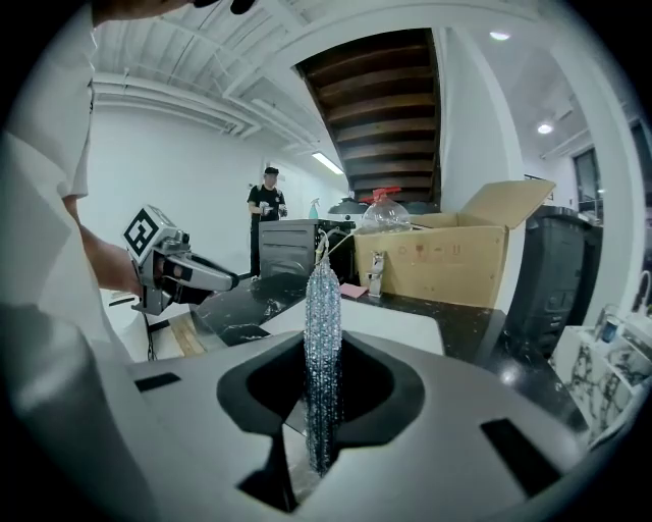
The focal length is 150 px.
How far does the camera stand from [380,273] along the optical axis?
0.53 m

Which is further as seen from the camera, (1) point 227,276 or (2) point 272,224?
(2) point 272,224

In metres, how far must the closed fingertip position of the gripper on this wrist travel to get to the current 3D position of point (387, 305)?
0.45

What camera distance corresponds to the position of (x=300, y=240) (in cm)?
91.8

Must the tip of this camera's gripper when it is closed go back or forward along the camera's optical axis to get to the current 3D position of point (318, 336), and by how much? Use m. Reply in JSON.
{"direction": "back", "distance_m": 0.030}

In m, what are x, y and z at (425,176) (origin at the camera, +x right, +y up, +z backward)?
(1.395, 1.152, -1.810)

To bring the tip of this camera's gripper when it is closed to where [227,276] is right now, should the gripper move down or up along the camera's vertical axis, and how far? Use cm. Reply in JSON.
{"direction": "up", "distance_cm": 2.5}

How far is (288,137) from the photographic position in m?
2.19

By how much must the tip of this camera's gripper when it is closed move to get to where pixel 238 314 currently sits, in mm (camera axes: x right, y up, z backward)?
(-244, -108, -282)

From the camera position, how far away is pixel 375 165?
6.355ft

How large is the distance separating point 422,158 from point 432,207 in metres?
0.88

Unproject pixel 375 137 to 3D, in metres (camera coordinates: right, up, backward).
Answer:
(0.584, 1.459, -1.524)

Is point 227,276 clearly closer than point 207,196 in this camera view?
Yes

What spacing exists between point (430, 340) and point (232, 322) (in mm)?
510

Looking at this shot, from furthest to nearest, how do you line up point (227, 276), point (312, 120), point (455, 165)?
point (312, 120) > point (455, 165) > point (227, 276)

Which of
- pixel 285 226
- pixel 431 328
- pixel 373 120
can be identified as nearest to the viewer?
pixel 431 328

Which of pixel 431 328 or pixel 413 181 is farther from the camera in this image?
pixel 413 181

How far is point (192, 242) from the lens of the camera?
1.60 metres

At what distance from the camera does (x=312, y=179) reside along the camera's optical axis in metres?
3.39

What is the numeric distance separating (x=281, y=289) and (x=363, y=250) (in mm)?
364

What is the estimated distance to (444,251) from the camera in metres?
0.44

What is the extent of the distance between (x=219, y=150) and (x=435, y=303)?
2.85m

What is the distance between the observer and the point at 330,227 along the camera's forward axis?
3.211 ft

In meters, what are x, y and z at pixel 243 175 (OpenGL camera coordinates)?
(-1.315, 1.303, -2.090)

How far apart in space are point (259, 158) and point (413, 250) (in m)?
2.83

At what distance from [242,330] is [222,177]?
7.844 feet

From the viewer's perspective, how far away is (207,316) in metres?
0.35
